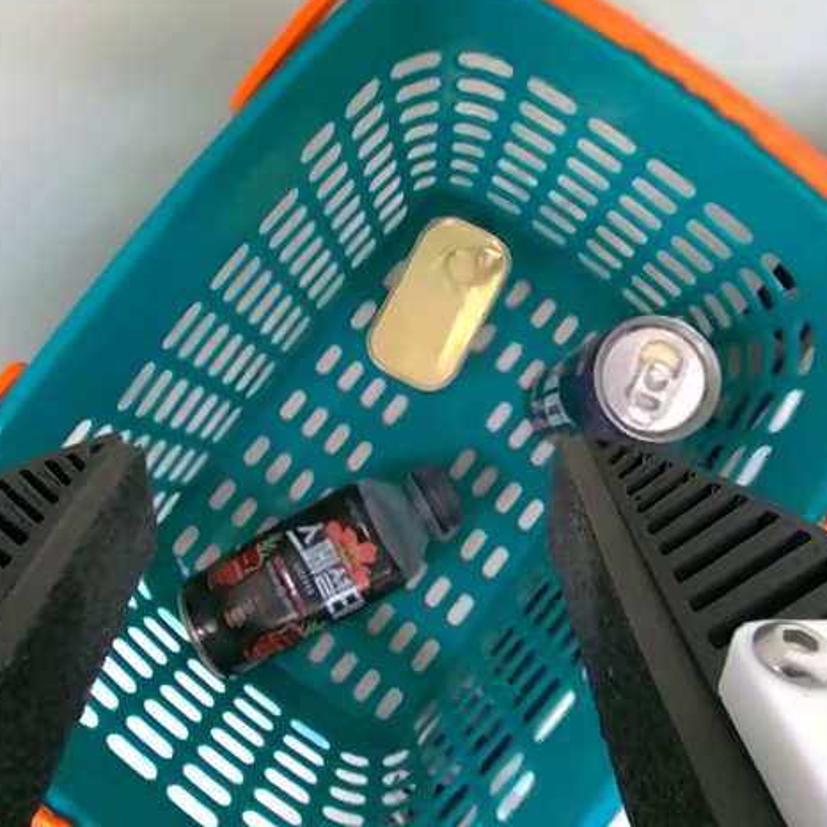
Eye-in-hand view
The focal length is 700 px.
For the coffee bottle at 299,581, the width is 62 mm.
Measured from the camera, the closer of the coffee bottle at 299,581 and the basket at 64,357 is the basket.
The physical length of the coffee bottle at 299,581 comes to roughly 161 mm.
